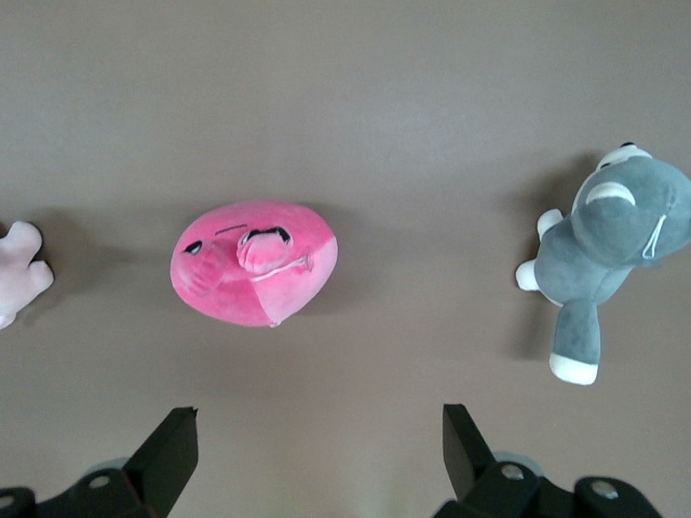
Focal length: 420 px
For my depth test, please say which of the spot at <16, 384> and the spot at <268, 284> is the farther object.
spot at <16, 384>

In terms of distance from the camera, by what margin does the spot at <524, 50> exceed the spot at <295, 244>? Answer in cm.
8.2

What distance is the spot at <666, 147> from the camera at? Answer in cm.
52.3

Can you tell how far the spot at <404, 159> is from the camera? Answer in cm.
53.1

